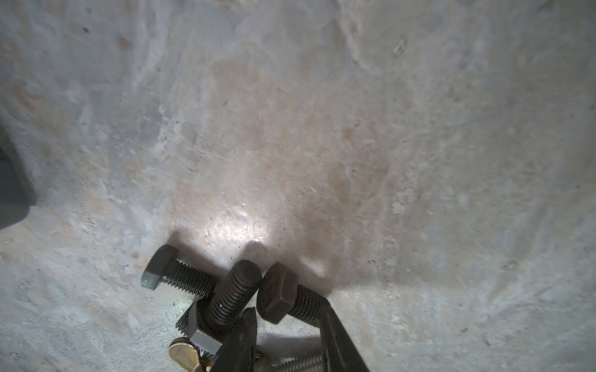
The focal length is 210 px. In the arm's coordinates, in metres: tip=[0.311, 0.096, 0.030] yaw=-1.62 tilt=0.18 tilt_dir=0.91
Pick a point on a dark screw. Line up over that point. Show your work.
Dark screw: pixel (166, 270)
Going straight down, the gripper lands at: (285, 316)
Offset right in the picture ≈ -0.058 m
Offset up in the picture ≈ 0.016 m
Picture right, in the arm's axes = (cos(yaw), sin(yaw)) = (cos(-1.62), sin(-1.62)) = (-0.049, -0.999)
Picture up, in the arm's axes = (-sin(yaw), cos(yaw)) = (0.999, -0.049)
Move = offset right × picture right + offset up × picture up = -0.058 × (-0.049, -0.999) + 0.016 × (0.999, -0.049) = (0.019, 0.057) m
Goal = tip + move = (0.311, 0.096) + (0.019, 0.057) = (0.330, 0.153) m
Distance to move = √(0.019² + 0.057²) = 0.060 m
Lined up already (within 0.02 m)? 0.060 ≥ 0.02, so no
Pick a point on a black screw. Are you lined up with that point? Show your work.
Black screw: pixel (232, 295)
Going straight down, the gripper lands at: (285, 316)
Offset right in the picture ≈ -0.024 m
Offset up in the picture ≈ 0.008 m
Picture right, in the arm's axes = (cos(yaw), sin(yaw)) = (cos(-1.62), sin(-1.62)) = (-0.049, -0.999)
Picture up, in the arm's axes = (-sin(yaw), cos(yaw)) = (0.999, -0.049)
Move = offset right × picture right + offset up × picture up = -0.024 × (-0.049, -0.999) + 0.008 × (0.999, -0.049) = (0.009, 0.024) m
Goal = tip + move = (0.311, 0.096) + (0.009, 0.024) = (0.320, 0.120) m
Distance to move = √(0.009² + 0.024²) = 0.026 m
Lined up (within 0.02 m)? 0.026 ≥ 0.02, so no
